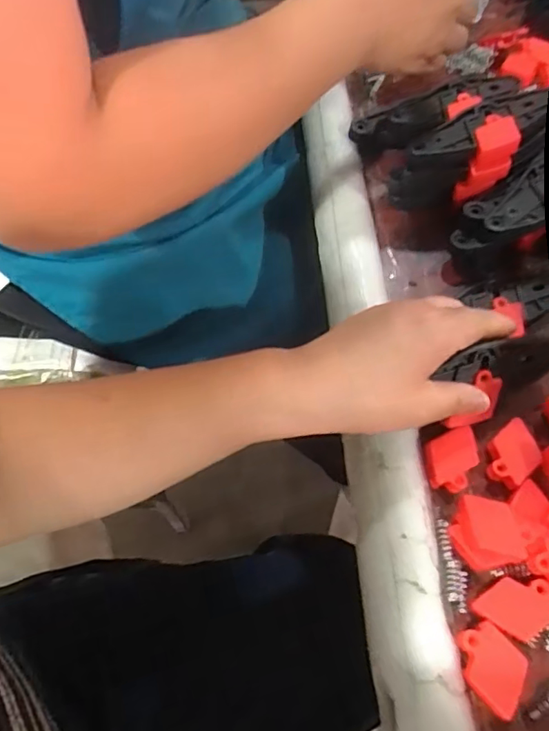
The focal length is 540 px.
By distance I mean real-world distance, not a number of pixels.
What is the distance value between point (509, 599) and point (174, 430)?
20.6cm

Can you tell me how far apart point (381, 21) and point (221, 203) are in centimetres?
17.4

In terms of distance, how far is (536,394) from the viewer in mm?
358

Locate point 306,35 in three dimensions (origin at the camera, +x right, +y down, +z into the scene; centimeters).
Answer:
(1.8, -18.9, 30.9)

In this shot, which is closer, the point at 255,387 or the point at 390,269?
the point at 255,387

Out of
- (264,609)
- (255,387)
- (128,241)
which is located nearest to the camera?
(255,387)

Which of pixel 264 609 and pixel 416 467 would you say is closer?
pixel 416 467

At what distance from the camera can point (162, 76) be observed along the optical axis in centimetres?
25.5

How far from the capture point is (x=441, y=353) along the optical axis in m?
0.297

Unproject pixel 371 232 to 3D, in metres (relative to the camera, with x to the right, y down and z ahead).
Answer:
(0.076, -0.104, 0.421)

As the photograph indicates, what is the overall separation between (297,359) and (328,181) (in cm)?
21.6

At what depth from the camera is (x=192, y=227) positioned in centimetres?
41.6

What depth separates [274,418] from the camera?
286 millimetres

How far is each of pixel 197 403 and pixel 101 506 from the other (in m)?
0.084

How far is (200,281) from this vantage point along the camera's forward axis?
1.410ft

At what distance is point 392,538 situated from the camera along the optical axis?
1.026 feet

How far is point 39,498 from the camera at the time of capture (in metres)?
0.295

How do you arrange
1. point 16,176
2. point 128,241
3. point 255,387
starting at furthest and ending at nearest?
point 128,241 → point 255,387 → point 16,176

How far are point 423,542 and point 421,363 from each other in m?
0.105

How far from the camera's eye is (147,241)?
15.84 inches

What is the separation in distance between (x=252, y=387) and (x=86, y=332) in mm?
205

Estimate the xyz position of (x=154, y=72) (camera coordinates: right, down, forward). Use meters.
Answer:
(-0.057, -0.138, 0.254)
